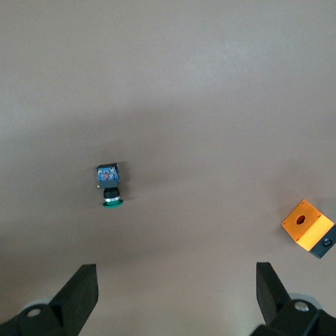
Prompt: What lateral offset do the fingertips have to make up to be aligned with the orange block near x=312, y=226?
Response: Right by 229 millimetres

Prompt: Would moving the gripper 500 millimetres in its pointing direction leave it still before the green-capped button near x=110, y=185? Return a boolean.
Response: False

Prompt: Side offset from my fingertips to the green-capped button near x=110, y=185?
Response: Left by 138 millimetres

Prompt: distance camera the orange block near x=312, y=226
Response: 493 millimetres

